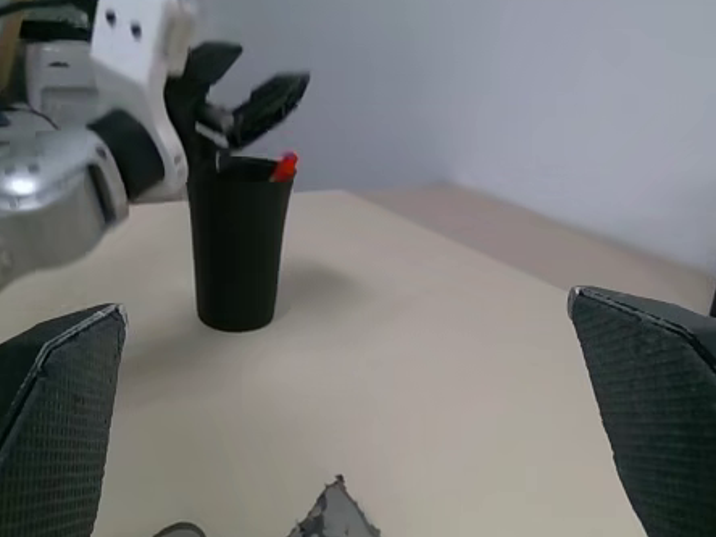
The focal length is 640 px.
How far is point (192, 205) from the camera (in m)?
0.444
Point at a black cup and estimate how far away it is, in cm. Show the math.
Position in the image: (249, 262)
Endpoints: (191, 237), (281, 250)
Size in the image = sqrt((281 - 191)^2 + (250 - 237)^2) = 91 px
Real size: about 6.7 cm
Distance = focal length * real size / size in the image = 640 * 6.7 / 91 = 47.1 cm
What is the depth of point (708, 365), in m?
0.070
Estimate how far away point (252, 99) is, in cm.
42.7
